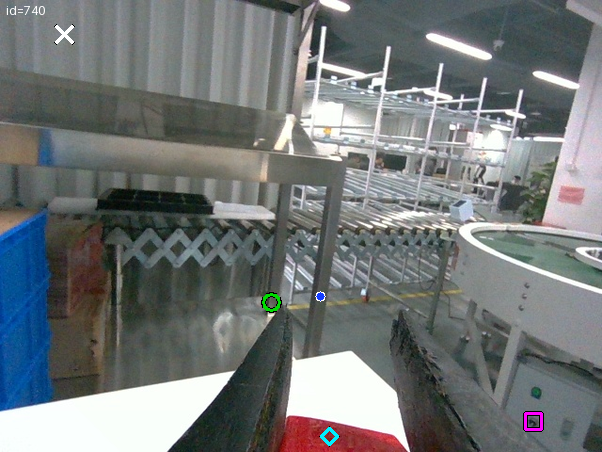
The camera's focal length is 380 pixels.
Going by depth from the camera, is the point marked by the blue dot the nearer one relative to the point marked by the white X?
yes
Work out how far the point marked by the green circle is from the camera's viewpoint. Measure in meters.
around 1.53m
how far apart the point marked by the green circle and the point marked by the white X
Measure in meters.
around 1.63m
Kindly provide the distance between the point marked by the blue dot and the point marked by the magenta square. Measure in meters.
around 0.98m
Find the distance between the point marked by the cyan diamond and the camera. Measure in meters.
around 0.09m
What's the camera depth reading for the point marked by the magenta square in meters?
around 1.41m
